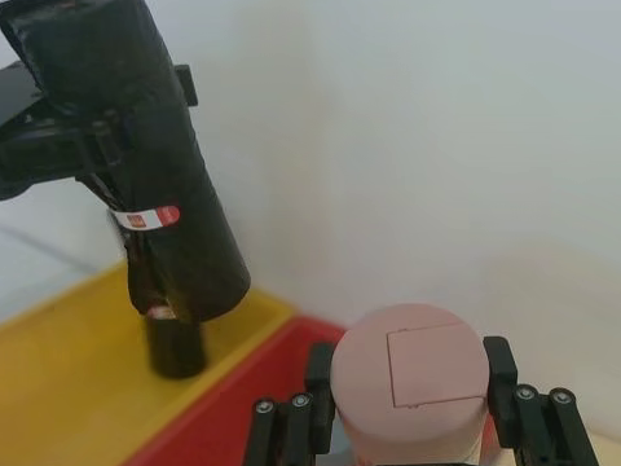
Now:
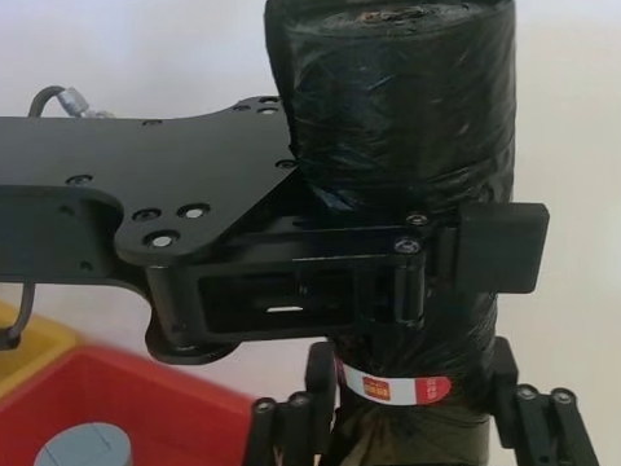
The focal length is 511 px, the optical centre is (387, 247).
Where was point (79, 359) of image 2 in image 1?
[298, 333]
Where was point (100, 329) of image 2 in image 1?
[312, 306]
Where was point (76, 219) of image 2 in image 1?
moved
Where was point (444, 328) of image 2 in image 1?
on the gripper
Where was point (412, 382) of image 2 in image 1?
moved
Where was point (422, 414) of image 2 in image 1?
moved
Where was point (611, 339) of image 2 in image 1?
out of view
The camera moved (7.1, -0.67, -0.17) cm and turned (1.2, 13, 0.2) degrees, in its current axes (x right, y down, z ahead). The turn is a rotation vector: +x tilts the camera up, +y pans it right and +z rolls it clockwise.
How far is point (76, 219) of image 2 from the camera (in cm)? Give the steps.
Same point in image 1: it moved, so can't triangulate
Depth by eye ~ 9.9 cm
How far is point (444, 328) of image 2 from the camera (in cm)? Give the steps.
Same point in image 1: it moves with the camera, so can't triangulate
Depth by eye ~ 12.6 cm
